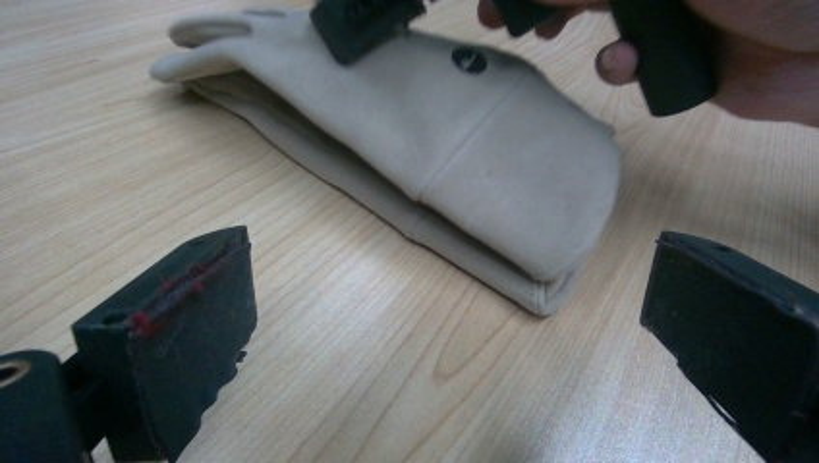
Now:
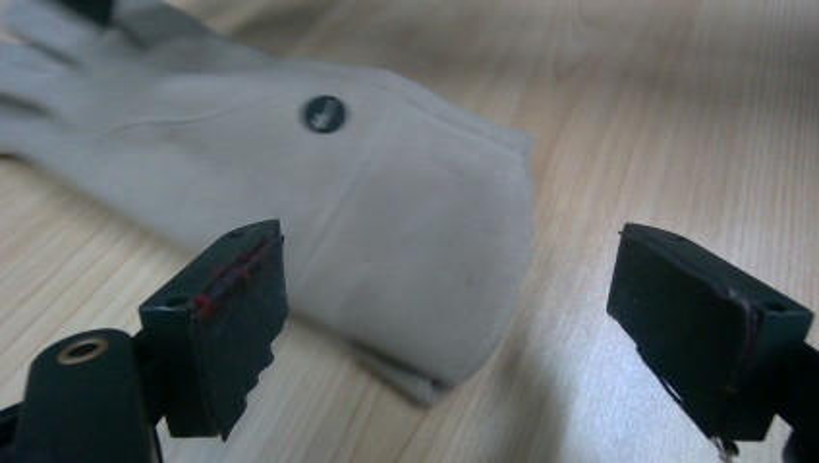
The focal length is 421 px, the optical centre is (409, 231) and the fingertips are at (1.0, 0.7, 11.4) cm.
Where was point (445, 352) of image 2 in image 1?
[544, 251]
